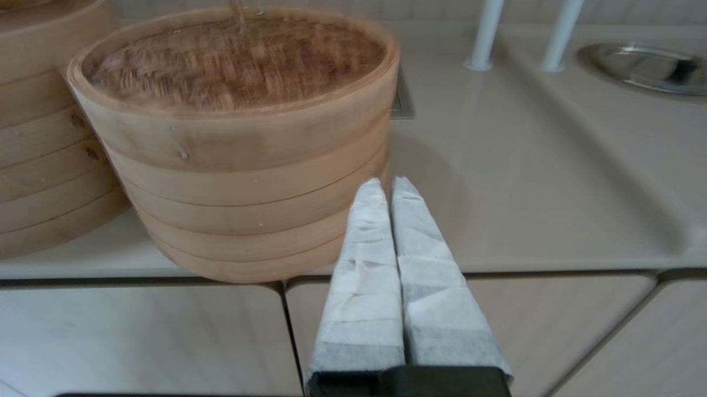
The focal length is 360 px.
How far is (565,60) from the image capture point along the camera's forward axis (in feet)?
2.380

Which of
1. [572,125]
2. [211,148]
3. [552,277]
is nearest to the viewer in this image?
[211,148]

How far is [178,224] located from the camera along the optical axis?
29.7 centimetres

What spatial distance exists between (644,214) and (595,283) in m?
0.107

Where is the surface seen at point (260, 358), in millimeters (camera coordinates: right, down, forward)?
(-127, 213, 474)

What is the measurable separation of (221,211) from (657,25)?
1.154 metres

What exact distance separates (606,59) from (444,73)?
1.190 feet

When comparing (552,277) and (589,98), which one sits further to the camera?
(589,98)

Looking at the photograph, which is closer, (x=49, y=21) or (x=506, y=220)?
(x=49, y=21)

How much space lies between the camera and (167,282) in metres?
0.370

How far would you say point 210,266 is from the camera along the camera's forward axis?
0.327 meters

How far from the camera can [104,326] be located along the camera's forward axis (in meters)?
0.415

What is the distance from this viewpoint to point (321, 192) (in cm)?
29.5

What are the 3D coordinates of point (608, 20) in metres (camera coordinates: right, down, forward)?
(0.629, -0.448, 0.874)

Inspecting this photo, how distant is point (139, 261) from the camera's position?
35.8 cm

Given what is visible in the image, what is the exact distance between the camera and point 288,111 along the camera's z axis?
0.771 ft

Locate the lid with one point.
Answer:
(231,61)

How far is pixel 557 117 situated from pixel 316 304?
1.540ft
